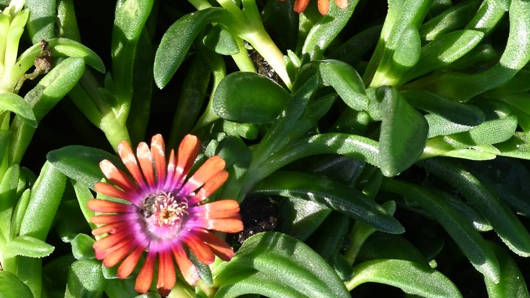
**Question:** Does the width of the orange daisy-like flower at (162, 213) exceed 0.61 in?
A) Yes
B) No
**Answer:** A)

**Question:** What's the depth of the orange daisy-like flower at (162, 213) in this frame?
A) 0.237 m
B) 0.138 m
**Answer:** A)

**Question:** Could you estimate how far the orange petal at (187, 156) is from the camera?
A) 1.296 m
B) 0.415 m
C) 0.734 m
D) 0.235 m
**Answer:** D)

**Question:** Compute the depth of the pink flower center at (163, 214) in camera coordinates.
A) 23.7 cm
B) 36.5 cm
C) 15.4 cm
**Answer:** A)

